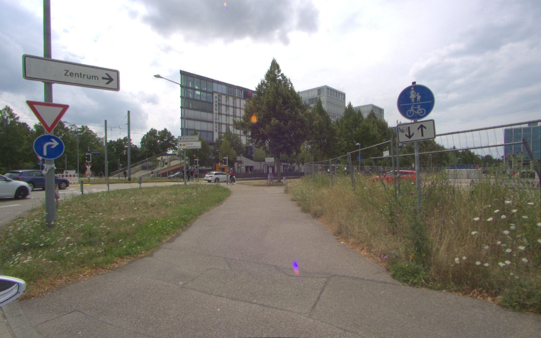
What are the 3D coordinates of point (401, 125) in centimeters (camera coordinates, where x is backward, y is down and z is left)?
(-497, -85, -234)

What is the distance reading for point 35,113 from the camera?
271 inches

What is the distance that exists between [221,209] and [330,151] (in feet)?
108

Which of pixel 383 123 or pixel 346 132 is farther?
pixel 383 123

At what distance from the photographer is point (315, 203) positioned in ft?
29.1

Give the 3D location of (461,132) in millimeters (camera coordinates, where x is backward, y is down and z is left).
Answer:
(-4292, -622, -2951)

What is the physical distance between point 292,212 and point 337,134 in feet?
109

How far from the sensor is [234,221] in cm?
823

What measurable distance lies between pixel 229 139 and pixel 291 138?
141 ft

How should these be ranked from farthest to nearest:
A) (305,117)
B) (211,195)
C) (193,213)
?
(305,117) > (211,195) > (193,213)

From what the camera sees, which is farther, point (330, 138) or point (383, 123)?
point (383, 123)

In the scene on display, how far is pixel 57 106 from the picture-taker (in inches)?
273

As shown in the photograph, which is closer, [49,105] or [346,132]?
[49,105]

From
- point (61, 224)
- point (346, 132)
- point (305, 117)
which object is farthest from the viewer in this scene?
point (346, 132)

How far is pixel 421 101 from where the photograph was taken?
4897mm

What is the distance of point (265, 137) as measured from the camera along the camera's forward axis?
33338 millimetres

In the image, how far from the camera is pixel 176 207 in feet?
33.8

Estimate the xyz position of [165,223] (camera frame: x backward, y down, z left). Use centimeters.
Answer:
(-718, 123, 274)

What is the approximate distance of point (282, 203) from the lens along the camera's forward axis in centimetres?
1243

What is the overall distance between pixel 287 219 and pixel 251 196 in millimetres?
8373

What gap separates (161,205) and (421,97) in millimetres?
9443

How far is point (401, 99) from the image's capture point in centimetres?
497

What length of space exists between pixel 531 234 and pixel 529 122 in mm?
1350
